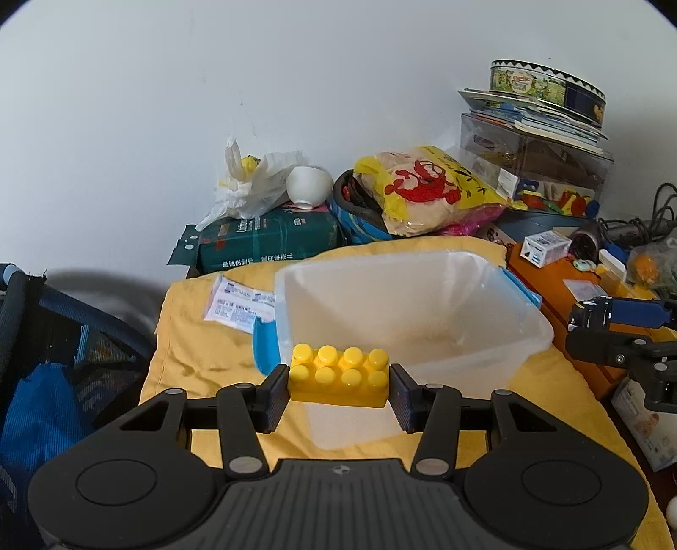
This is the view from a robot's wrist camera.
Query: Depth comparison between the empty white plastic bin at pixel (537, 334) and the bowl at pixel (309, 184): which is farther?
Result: The bowl
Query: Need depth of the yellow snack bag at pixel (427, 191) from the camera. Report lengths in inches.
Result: 20 inches
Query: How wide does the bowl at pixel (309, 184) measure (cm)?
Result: 9 centimeters
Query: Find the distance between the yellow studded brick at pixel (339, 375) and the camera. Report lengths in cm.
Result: 14 centimeters
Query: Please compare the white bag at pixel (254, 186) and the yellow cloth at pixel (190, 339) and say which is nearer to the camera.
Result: The yellow cloth
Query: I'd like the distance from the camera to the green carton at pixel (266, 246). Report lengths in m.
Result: 0.56 meters
